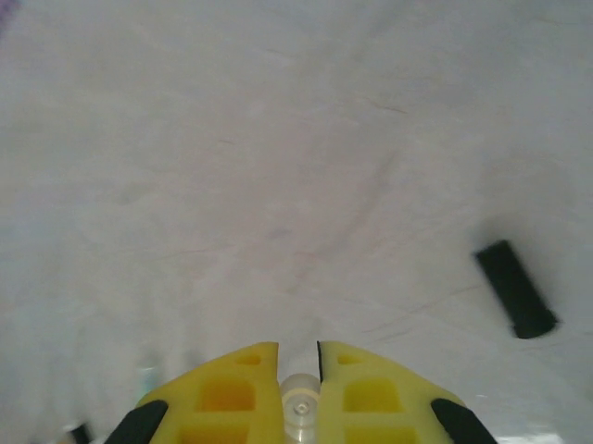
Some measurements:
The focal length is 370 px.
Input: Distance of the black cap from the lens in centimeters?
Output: ~14.3 centimeters.
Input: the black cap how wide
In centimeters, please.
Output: ~1.4 centimeters.
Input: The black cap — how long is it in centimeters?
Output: ~3.9 centimeters.
